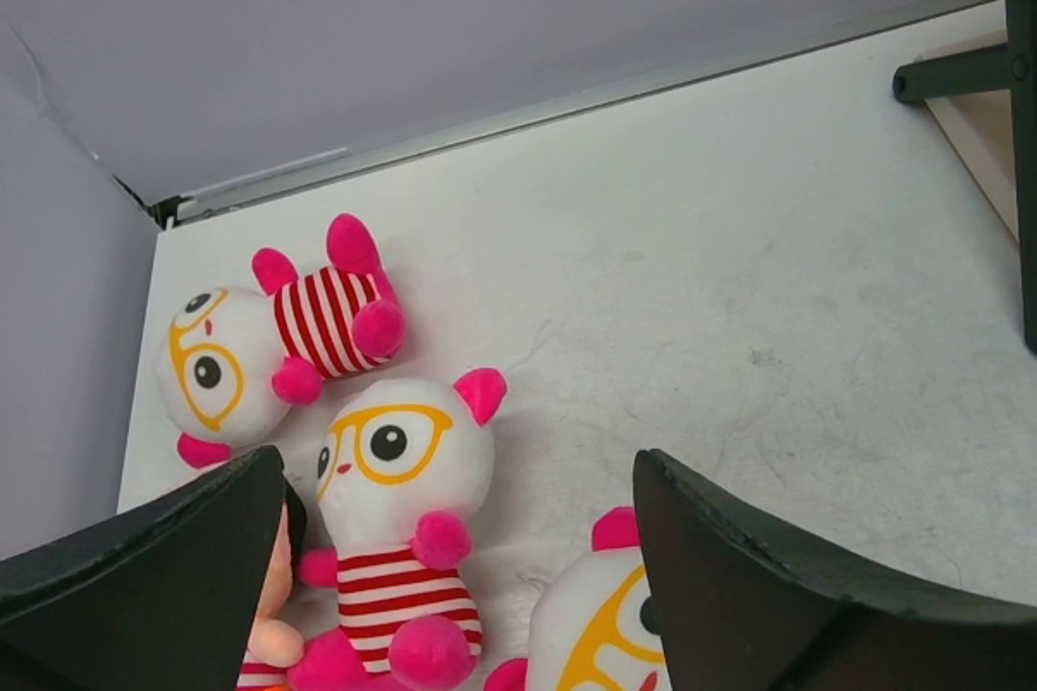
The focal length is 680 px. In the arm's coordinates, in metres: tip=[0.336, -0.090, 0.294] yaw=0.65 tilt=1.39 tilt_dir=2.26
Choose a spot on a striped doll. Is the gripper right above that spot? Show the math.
Striped doll: at (248, 354)
Where the gripper would land: (575, 616)
Error right in the image ~ -0.209 m
Error up in the image ~ 0.174 m
Image right, in the arm's axes = (cos(yaw), sin(yaw)) = (cos(0.65), sin(0.65)) = (0.796, 0.605)
Image up, in the arm's axes = (-sin(yaw), cos(yaw)) = (-0.605, 0.796)
Move = error right * image right + error up * image up = -0.209 * (0.796, 0.605) + 0.174 * (-0.605, 0.796) = (-0.272, 0.012) m
New position = tip + move = (0.336, -0.090) + (-0.272, 0.012) = (0.064, -0.078) m
Distance to move = sqrt((-0.272)**2 + 0.012**2) = 0.272 m
Lined up (within 0.02 m)? 0.272 >= 0.02, so no
